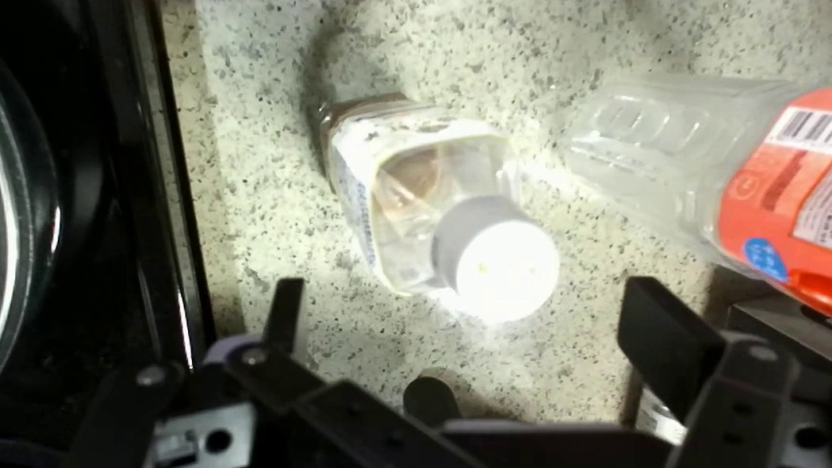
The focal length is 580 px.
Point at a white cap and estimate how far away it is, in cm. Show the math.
Location: (494, 255)
Endpoints: (447, 214), (539, 306)
Size in pixels = sqrt((539 - 447)^2 + (306 - 214)^2) = 130 px
Real size ≈ 3.6 cm
Depth = focal length * real size / size in pixels = 580 * 3.6 / 130 = 16.1 cm
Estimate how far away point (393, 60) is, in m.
0.34
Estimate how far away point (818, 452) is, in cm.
11.4
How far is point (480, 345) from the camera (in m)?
0.41
